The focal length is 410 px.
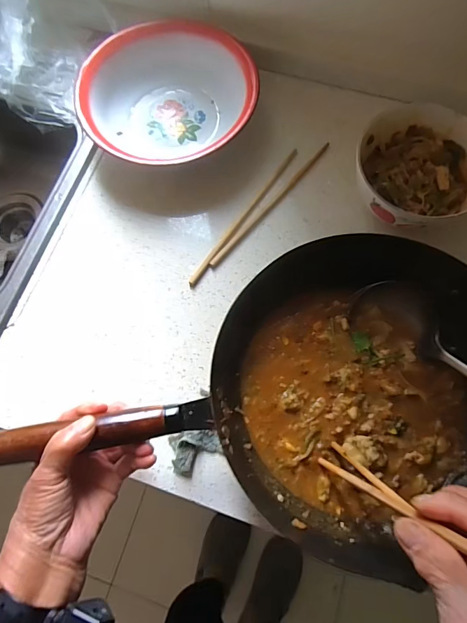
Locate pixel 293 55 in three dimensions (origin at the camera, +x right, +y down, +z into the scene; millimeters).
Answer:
(86, -370, 584)

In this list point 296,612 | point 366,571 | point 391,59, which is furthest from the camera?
point 296,612

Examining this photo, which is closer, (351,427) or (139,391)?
(351,427)

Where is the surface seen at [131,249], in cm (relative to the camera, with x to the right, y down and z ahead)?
(-13.2, -8.0, 51.8)

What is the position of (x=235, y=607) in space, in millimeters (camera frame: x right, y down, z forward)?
(4, 771, 1065)

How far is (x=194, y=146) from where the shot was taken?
0.550 meters

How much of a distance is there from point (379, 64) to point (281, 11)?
0.526 feet

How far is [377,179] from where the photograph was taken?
484 millimetres

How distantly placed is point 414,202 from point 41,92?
0.527 metres

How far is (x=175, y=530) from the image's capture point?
122.7 centimetres

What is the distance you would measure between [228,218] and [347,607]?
3.532ft

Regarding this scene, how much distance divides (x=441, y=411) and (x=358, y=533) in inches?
6.01

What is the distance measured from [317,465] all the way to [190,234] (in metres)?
0.312

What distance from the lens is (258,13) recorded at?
0.572 meters

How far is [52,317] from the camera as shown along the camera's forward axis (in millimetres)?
495

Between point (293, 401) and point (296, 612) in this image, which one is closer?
point (293, 401)

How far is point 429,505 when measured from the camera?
27.0 cm

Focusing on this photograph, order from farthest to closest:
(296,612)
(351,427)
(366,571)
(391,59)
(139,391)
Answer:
1. (296,612)
2. (391,59)
3. (139,391)
4. (351,427)
5. (366,571)

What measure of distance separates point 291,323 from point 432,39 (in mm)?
457

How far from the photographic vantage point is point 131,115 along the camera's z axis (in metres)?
0.568

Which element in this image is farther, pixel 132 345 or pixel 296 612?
pixel 296 612

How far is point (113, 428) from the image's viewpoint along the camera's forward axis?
0.352m

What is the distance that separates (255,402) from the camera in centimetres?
42.7
